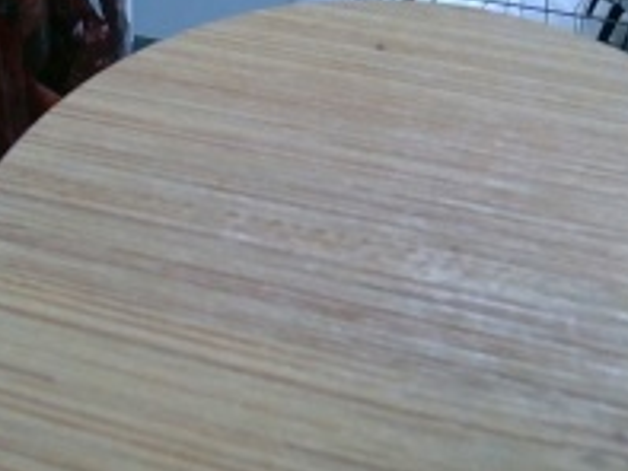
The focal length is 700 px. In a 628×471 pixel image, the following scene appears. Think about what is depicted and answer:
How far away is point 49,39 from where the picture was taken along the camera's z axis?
6.67 inches

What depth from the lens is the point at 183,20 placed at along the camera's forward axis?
165.3 cm

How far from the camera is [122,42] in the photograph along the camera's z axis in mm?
188

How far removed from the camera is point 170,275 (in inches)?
2.62

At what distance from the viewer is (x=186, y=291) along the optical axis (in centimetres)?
6.6
